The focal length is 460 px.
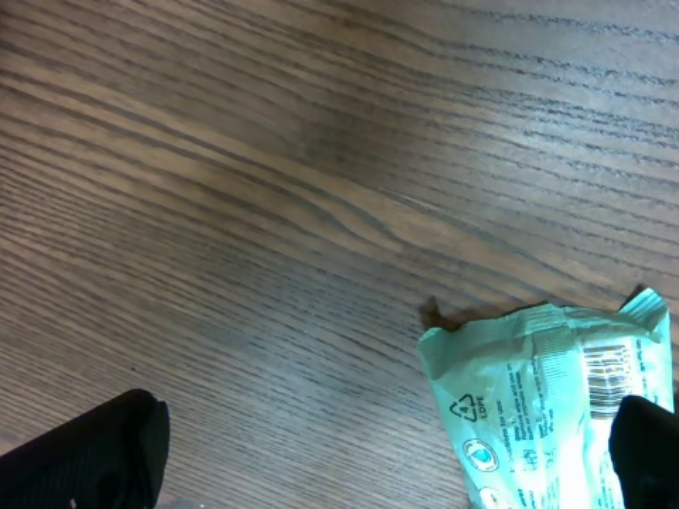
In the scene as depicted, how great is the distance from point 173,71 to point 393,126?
0.251 feet

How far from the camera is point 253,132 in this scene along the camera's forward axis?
159 mm

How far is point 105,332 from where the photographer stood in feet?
0.640

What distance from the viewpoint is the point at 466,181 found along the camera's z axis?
149 mm

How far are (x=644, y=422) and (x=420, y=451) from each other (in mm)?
115

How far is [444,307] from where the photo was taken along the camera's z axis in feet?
0.533

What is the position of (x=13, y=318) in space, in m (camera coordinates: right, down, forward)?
(-0.135, 0.027, 0.202)

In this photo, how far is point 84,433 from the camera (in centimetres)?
7.8

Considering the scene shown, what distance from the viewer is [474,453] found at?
15.0 cm

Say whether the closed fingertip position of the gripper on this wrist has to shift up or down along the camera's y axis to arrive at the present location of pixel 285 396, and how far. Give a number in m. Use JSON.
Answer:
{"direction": "down", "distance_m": 0.023}

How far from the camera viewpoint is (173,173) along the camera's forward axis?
0.555 ft

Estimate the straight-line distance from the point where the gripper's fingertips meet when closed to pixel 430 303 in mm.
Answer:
75

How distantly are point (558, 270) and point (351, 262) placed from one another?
0.072 metres

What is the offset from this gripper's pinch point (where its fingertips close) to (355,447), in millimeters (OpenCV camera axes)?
(-1, 45, 92)

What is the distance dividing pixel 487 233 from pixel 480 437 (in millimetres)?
68

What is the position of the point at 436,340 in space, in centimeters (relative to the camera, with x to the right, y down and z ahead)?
(3.4, 3.0, 15.7)

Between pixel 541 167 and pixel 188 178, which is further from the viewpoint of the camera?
pixel 188 178

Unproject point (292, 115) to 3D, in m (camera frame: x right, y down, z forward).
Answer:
(-0.015, -0.046, 0.155)

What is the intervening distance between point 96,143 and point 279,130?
0.224 feet

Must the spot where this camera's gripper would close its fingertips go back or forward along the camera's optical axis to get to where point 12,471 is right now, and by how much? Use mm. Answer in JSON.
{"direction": "back", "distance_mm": 29}

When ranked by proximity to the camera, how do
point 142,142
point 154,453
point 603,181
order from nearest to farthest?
point 154,453 < point 603,181 < point 142,142

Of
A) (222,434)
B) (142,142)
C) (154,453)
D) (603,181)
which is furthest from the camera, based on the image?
(222,434)

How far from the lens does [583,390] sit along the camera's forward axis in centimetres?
13.8

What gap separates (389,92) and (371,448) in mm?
137

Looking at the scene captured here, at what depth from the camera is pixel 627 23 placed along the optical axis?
127mm

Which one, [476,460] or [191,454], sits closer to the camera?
[476,460]

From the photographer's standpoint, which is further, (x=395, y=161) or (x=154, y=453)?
(x=395, y=161)
